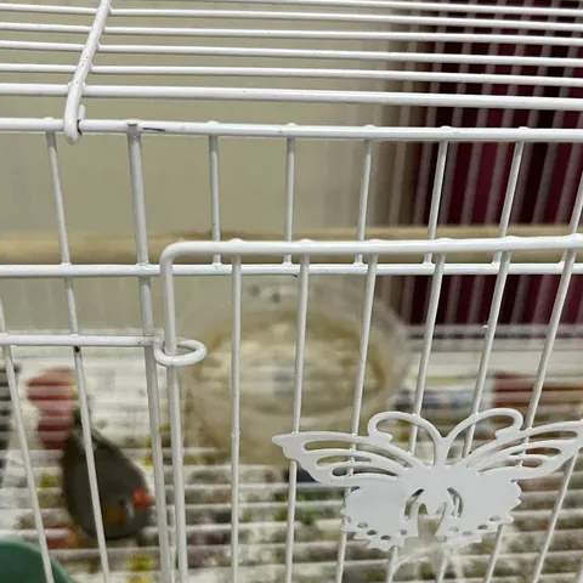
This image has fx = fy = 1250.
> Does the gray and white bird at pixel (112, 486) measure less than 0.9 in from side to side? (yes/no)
no
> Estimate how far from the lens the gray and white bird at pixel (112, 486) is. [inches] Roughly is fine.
around 23 in
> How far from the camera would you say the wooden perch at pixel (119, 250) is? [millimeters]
around 446 mm
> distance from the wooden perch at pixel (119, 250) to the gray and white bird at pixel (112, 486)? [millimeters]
around 168 mm
